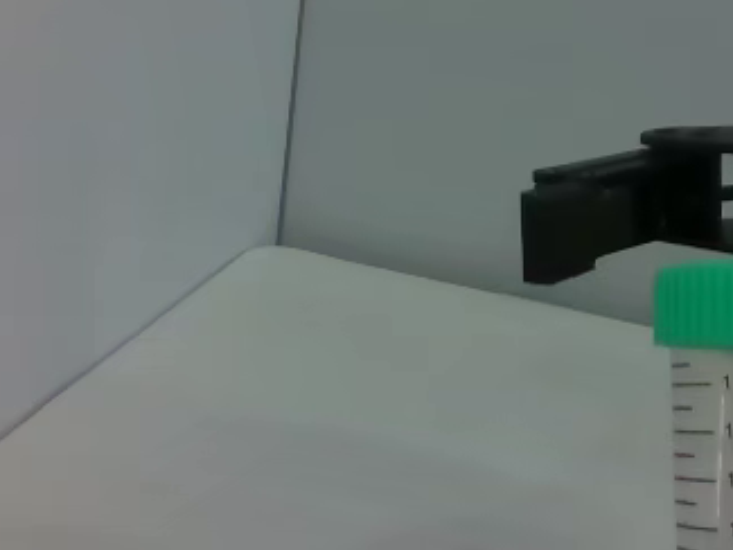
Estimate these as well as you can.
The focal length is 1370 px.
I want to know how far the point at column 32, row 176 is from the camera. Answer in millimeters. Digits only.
599
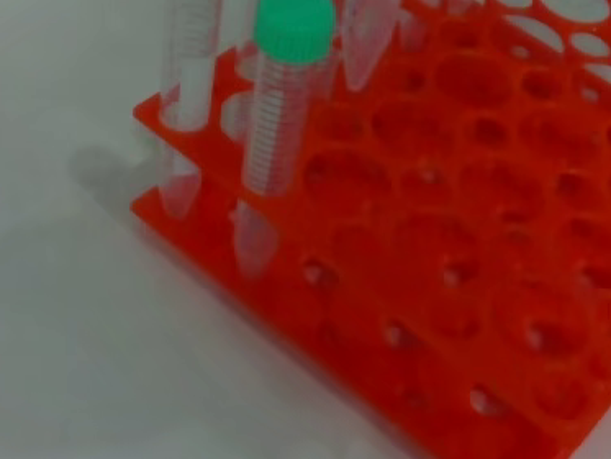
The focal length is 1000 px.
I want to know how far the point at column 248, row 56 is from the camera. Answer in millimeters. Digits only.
331
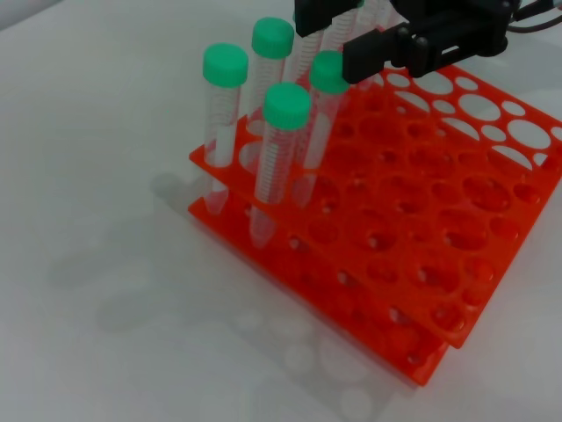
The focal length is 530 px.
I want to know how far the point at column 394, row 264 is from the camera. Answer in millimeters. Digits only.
267
